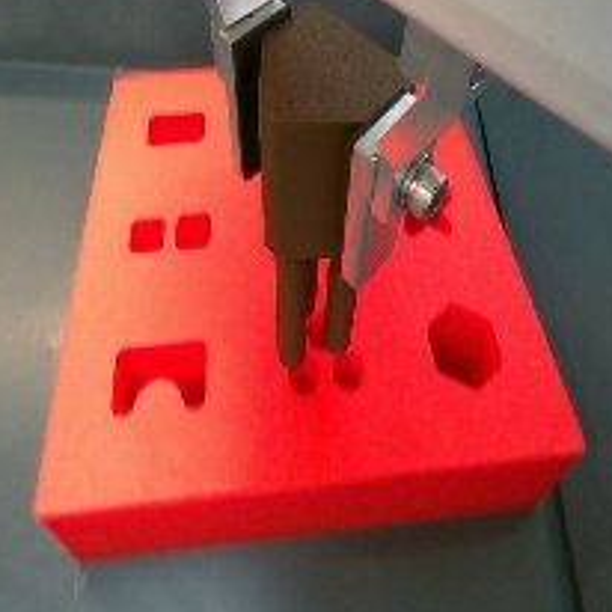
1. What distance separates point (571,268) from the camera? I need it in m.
Approximately 0.275 meters
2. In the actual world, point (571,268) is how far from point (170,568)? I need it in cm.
Approximately 25.2 centimeters
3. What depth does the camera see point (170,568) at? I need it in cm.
Approximately 21.8 centimeters
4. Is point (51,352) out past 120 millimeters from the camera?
Yes
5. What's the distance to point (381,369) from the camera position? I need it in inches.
Approximately 8.4 inches
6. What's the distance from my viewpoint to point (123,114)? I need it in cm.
Approximately 29.5 centimeters
